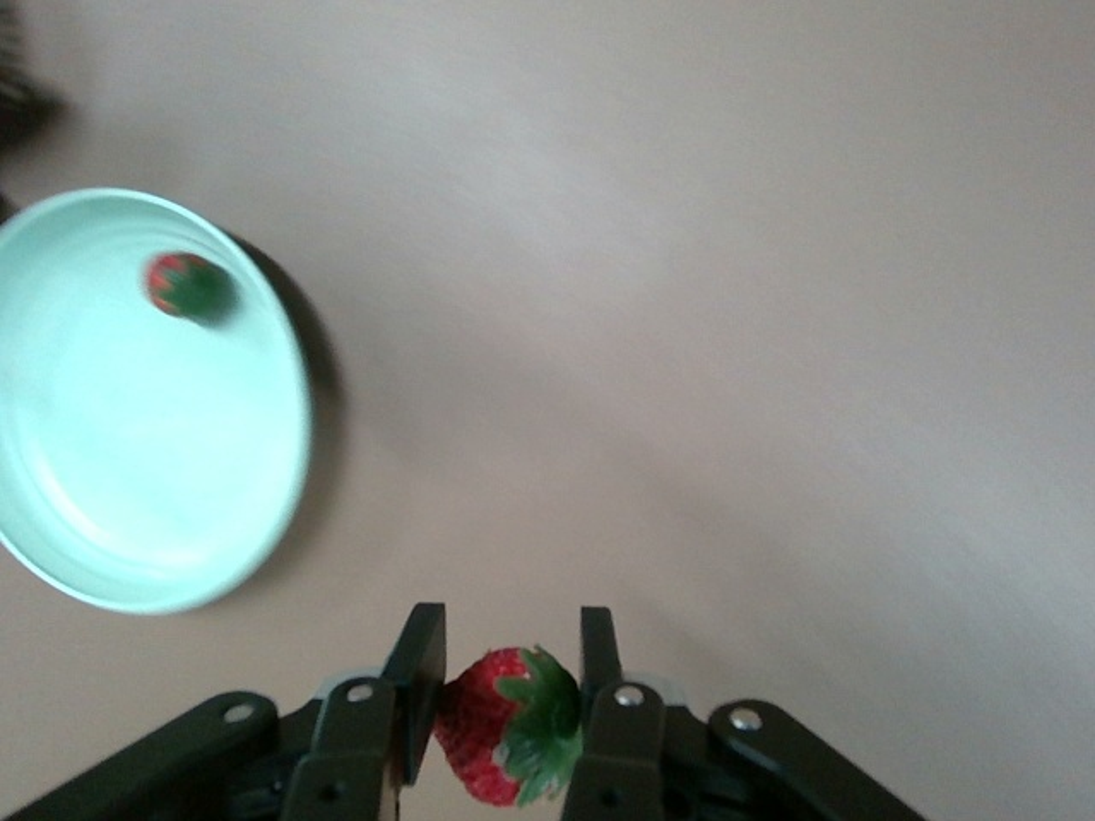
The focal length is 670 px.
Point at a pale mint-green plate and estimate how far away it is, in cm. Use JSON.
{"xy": [158, 428], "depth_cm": 33.1}
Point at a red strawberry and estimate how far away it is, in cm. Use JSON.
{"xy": [507, 727], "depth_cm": 13.6}
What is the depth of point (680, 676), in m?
0.294
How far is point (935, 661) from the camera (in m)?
0.272
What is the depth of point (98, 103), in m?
0.324
